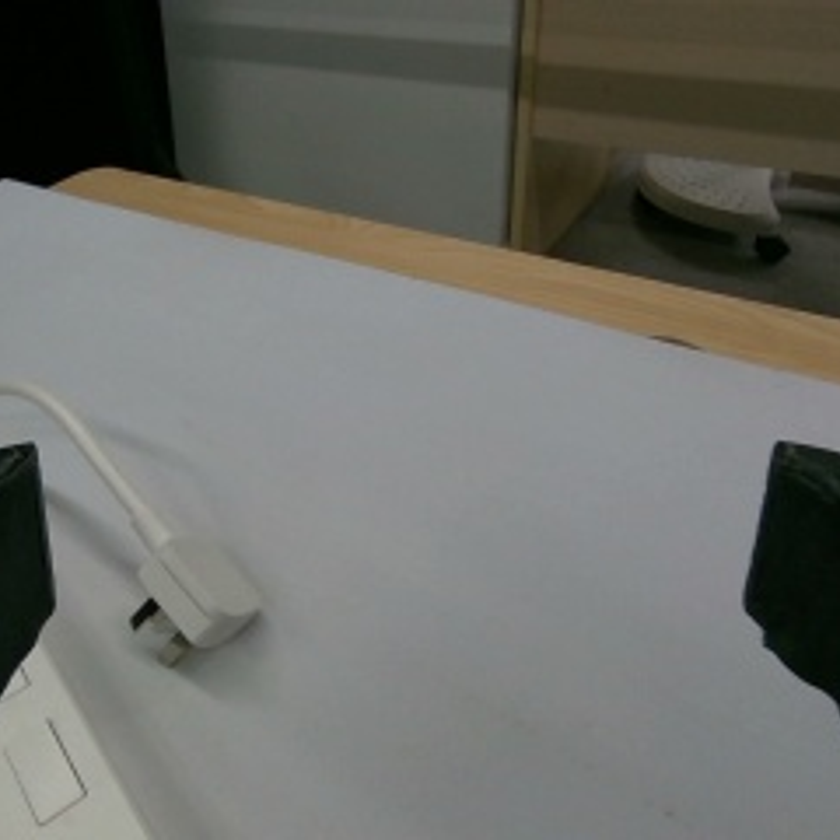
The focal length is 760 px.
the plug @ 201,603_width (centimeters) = 4.2
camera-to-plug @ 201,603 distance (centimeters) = 24.4
